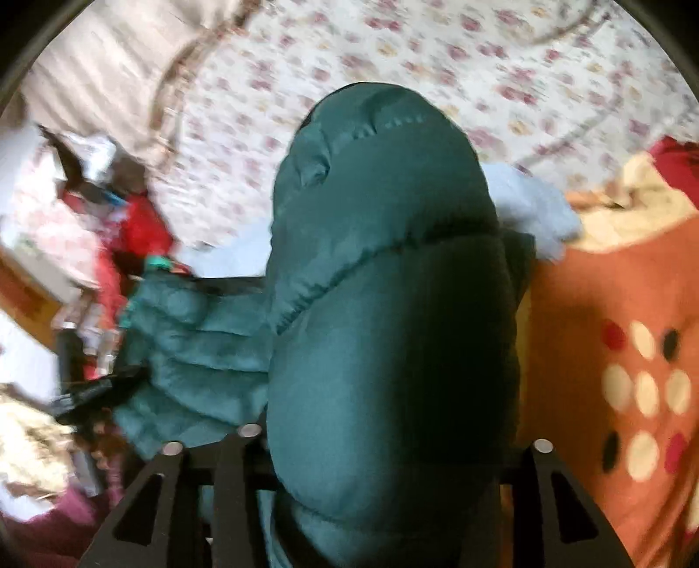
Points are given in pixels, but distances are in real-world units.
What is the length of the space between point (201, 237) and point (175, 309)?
0.464 m

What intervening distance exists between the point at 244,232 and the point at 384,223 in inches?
21.98

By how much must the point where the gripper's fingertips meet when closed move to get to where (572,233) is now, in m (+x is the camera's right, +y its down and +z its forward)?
(0.219, -0.113, 0.065)

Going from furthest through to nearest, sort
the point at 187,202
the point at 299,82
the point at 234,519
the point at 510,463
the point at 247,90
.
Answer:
the point at 187,202 > the point at 247,90 > the point at 299,82 > the point at 510,463 > the point at 234,519

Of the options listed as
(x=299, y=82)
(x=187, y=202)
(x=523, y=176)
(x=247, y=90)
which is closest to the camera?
(x=523, y=176)

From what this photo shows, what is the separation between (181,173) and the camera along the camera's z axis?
59.0 cm

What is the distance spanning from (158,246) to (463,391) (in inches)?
38.91

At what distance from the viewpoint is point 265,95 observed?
360 mm

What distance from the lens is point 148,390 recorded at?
232 millimetres

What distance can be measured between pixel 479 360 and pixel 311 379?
0.139 feet

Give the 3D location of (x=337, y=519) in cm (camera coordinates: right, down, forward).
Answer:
(-0.4, 5.4, 5.4)

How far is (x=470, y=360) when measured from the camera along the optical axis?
0.199 ft

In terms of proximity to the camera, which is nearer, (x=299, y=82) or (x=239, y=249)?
(x=299, y=82)

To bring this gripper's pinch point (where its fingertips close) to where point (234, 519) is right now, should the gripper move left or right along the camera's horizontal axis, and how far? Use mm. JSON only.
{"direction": "left", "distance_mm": 27}

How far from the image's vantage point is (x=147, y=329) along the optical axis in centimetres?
28.6

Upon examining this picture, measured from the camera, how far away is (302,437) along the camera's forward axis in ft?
0.203

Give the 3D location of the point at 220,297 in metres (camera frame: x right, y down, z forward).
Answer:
(-0.160, -0.015, 0.301)

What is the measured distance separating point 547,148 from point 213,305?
1.498 feet

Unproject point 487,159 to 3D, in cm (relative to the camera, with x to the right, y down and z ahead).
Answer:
(17.4, -19.3, 27.6)

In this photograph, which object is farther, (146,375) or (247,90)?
(247,90)

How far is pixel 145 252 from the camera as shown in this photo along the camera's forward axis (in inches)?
27.66

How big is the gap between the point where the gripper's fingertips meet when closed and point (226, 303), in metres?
0.219

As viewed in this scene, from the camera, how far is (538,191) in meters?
0.224

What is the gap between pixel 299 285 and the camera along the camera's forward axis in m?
0.075

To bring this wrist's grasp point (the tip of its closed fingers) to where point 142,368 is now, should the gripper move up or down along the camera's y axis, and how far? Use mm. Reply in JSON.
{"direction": "down", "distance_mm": 34}

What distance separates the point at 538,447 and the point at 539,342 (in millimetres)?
164

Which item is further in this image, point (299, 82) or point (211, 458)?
point (299, 82)
